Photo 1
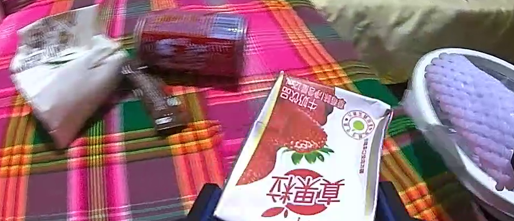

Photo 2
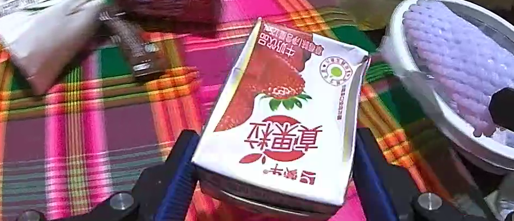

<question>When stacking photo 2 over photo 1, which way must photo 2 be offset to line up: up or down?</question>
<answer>down</answer>
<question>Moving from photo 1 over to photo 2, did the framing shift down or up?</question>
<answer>down</answer>
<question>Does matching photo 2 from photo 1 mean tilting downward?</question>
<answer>yes</answer>
